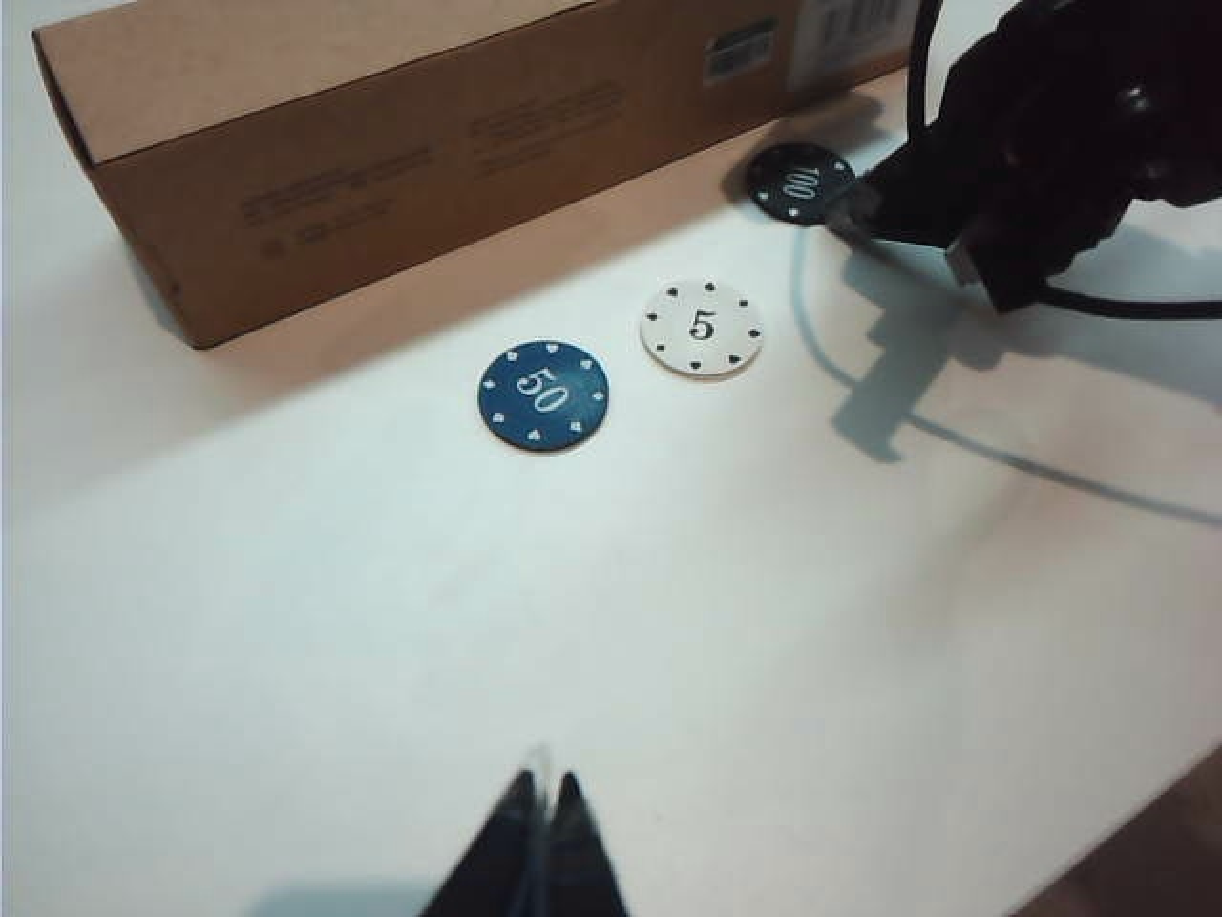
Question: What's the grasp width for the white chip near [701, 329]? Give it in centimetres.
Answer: 3.7cm

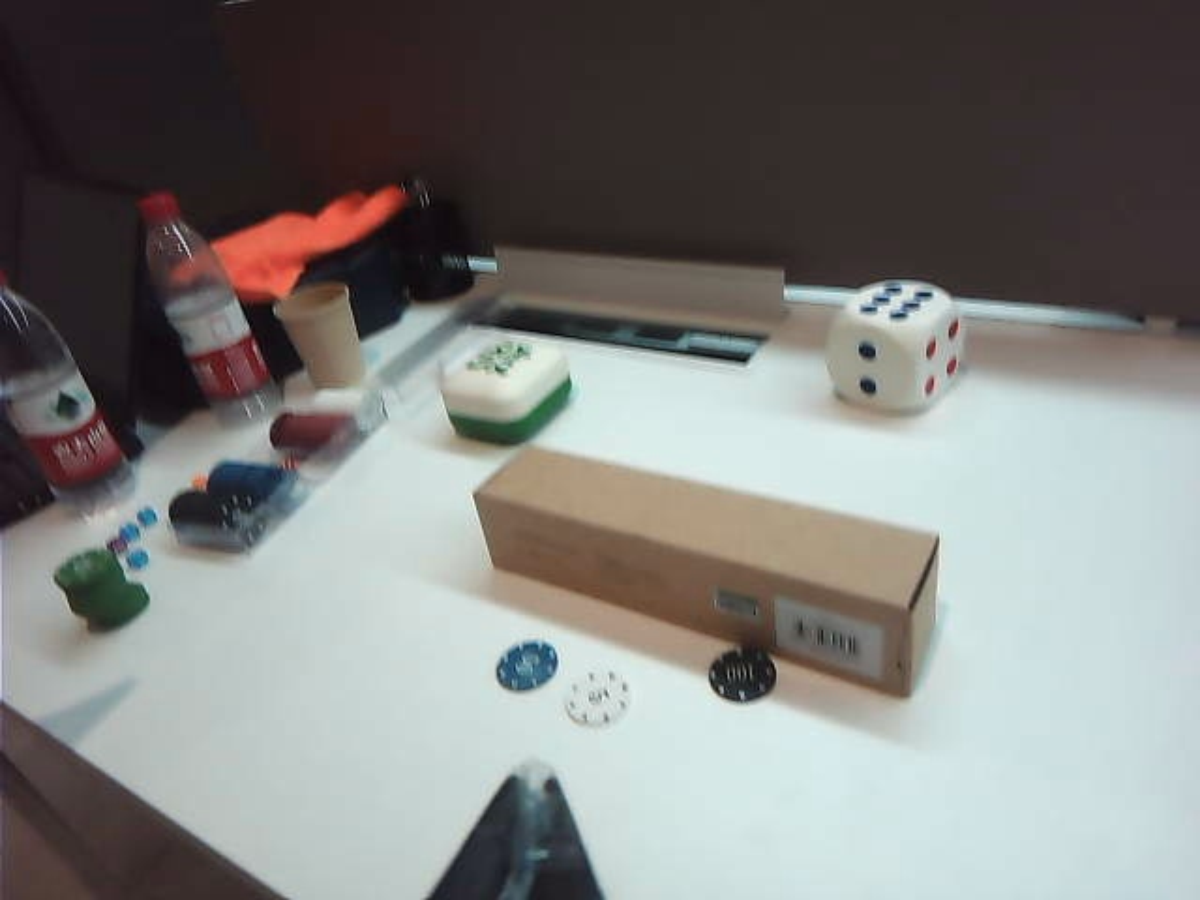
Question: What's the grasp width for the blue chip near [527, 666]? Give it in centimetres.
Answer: 3.8cm

